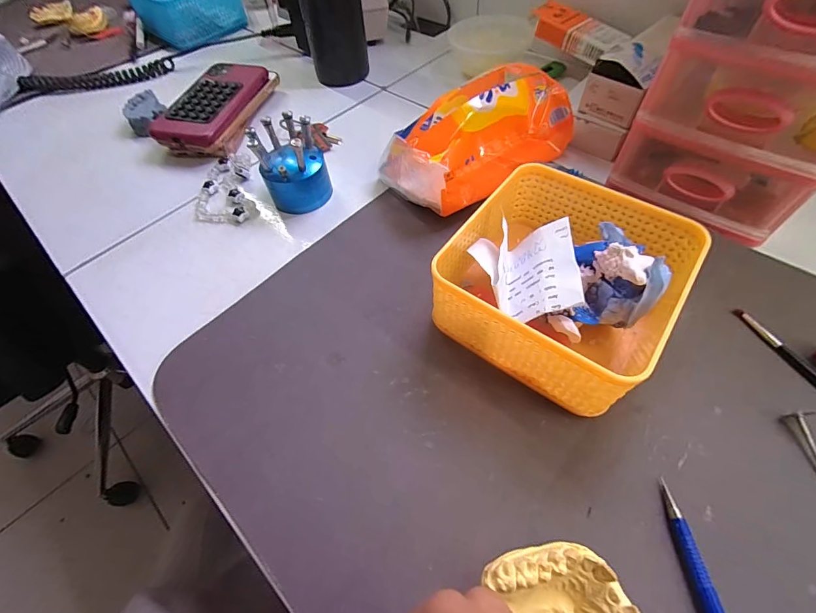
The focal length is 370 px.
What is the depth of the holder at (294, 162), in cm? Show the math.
Endpoints: (268, 117), (307, 213)
Real size ~ 9.4 cm
Size in pixels = sqrt((307 - 268)**2 + (213 - 117)**2) = 104 px
Depth = focal length * real size / size in pixels = 370 * 9.4 / 104 = 33.4 cm
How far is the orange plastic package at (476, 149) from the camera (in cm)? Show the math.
Endpoints: (388, 187), (564, 89)
Real size ~ 18.4 cm
Size in pixels = sqrt((564 - 388)**2 + (187 - 89)**2) = 201 px
Depth = focal length * real size / size in pixels = 370 * 18.4 / 201 = 33.9 cm
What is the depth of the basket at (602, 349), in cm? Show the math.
Endpoints: (439, 248), (664, 351)
Real size ~ 16.7 cm
Size in pixels = sqrt((664 - 439)**2 + (351 - 248)**2) = 247 px
Depth = focal length * real size / size in pixels = 370 * 16.7 / 247 = 25.0 cm
